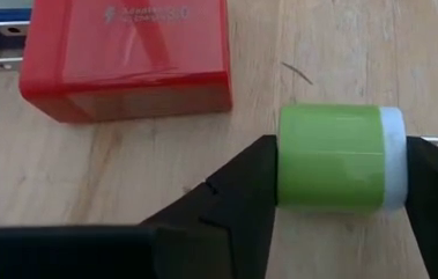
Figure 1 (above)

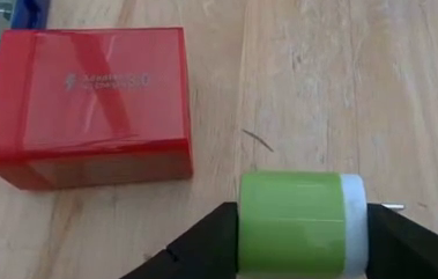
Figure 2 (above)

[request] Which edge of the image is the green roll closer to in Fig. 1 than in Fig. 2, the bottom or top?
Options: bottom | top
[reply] top
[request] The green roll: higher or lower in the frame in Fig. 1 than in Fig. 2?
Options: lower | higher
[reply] higher
